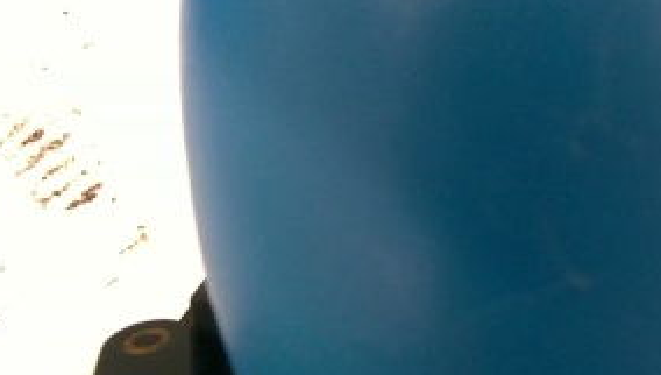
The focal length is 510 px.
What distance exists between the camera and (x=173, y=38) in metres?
0.278

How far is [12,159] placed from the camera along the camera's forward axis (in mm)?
240

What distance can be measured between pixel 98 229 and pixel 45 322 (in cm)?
4.0

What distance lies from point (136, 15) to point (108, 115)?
71mm

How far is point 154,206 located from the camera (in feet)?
0.724

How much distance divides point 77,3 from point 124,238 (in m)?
0.157

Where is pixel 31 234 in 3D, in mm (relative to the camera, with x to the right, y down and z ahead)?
(-120, 19, 218)

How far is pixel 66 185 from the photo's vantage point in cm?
23.0

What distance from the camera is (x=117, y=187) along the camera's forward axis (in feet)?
0.747

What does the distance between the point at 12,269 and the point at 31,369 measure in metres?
0.043

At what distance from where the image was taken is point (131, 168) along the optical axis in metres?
0.232

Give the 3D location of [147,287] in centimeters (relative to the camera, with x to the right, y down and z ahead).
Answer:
(-6.9, 3.9, 20.0)

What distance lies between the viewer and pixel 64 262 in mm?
209

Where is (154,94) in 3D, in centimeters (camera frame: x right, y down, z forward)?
(-8.3, -4.4, 25.6)

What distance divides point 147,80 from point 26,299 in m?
0.115

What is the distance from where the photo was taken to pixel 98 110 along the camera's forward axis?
253 millimetres

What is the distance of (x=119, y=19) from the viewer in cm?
28.9
